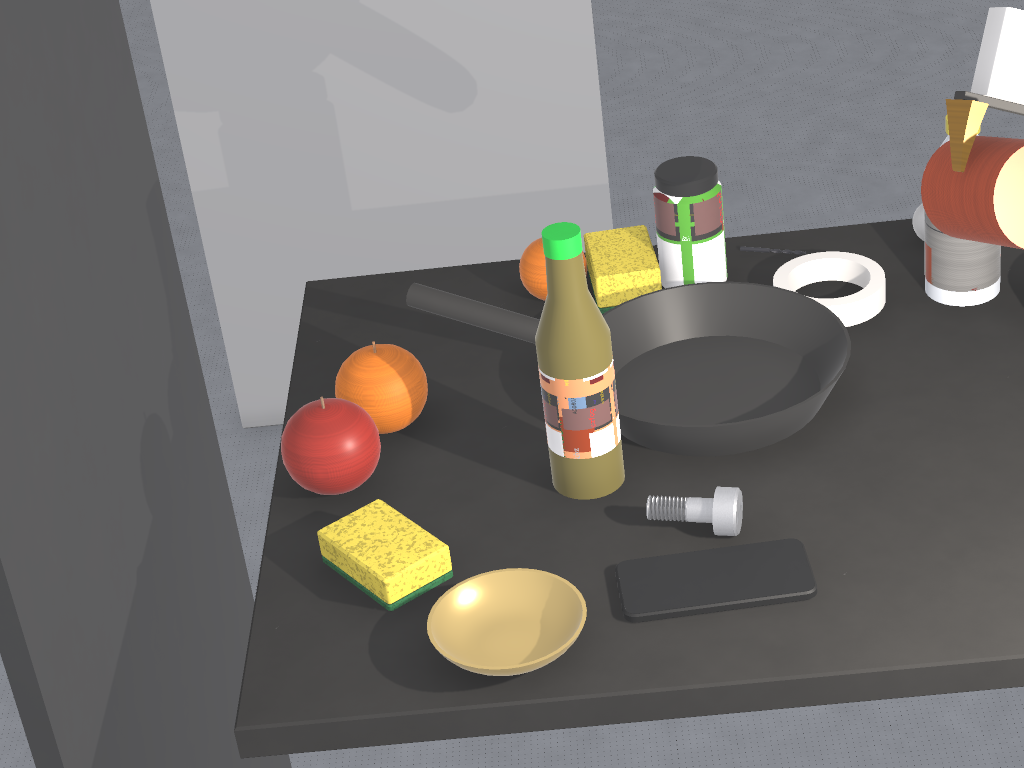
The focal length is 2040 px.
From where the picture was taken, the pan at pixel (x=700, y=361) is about 5.9 feet away.
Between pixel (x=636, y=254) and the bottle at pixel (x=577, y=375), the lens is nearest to the bottle at pixel (x=577, y=375).
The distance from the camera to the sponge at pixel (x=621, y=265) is 6.2 feet.
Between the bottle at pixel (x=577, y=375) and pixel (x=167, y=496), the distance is 1.6 feet.
